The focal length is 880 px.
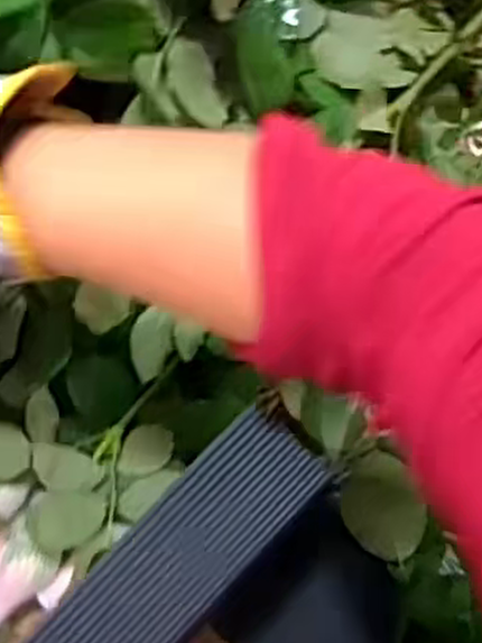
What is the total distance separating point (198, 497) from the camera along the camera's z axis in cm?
40.1

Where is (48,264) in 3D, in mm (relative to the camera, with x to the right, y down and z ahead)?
(-74, -23, 346)

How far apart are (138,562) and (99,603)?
2.3 cm

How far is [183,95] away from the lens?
550mm

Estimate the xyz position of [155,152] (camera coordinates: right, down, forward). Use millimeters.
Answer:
(-33, -67, 344)

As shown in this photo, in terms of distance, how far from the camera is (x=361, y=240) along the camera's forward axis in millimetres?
297

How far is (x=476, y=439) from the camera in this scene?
9.98 inches

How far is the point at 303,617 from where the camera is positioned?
0.552 m

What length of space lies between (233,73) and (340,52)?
7.7 centimetres

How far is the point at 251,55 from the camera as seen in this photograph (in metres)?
0.553

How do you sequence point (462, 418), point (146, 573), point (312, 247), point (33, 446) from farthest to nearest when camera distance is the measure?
1. point (33, 446)
2. point (146, 573)
3. point (312, 247)
4. point (462, 418)

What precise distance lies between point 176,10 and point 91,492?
0.976ft

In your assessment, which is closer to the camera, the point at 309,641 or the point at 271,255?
the point at 271,255

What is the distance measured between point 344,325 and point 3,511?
306 millimetres

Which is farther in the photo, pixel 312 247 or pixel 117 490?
pixel 117 490

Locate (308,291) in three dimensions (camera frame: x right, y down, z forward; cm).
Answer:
(2.4, -1.1, 30.3)

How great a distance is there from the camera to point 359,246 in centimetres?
29.7

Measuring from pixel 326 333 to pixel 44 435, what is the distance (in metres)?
0.270

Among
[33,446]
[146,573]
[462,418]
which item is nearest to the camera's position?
[462,418]

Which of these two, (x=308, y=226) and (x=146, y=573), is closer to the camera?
(x=308, y=226)

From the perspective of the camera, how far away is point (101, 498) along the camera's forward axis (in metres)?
0.529

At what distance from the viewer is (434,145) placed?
0.590 m

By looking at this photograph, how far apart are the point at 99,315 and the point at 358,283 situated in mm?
240
